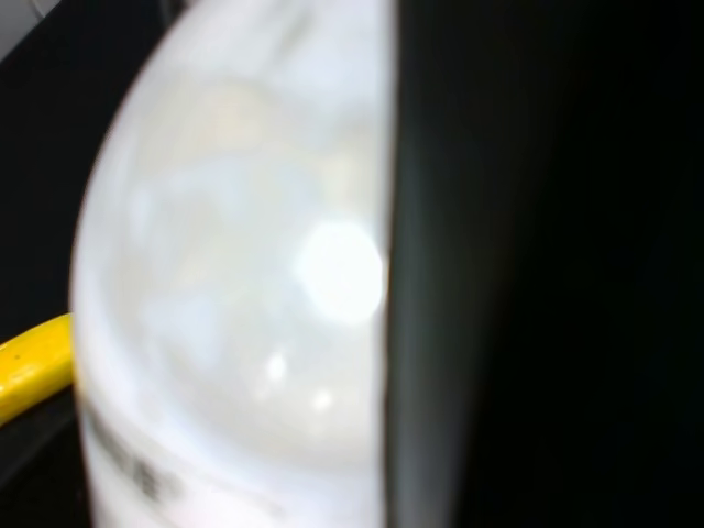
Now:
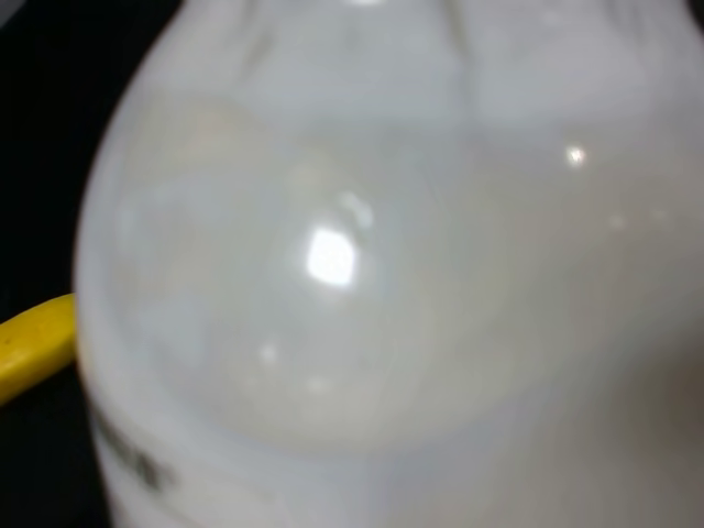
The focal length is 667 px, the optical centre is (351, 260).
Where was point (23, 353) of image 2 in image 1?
[31, 367]
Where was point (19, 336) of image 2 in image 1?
[27, 350]
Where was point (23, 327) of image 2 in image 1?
[32, 341]
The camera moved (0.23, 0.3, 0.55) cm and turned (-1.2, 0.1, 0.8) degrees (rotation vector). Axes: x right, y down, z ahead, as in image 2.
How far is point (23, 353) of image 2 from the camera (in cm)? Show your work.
Match in image 1: (31, 367)
Lens distortion: small
Without the rotation = (31, 367) rotated by (1.2, -0.1, -0.8) degrees = (32, 357)
Parallax in x = 32 - 23 = 9 px, too small to triangulate
Depth by eye ≈ 33.5 cm
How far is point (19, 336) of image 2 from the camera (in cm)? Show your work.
Match in image 1: (27, 350)
Lens distortion: small
Without the rotation = (27, 350) rotated by (1.2, -0.1, -0.8) degrees = (28, 340)
Parallax in x = 28 - 19 = 9 px, too small to triangulate
Depth by eye ≈ 33.8 cm
